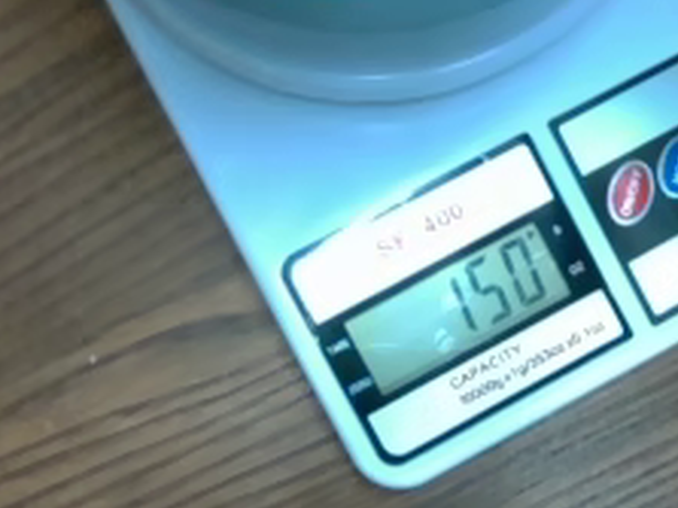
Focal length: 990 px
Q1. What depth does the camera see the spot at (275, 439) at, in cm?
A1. 25.0 cm

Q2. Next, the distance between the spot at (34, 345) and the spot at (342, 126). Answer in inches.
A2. 3.8 in

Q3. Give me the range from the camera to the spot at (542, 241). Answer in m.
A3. 0.235 m

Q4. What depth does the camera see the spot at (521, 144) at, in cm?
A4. 23.8 cm

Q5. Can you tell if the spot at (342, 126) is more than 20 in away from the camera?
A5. no

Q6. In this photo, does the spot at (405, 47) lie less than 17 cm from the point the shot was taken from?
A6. no

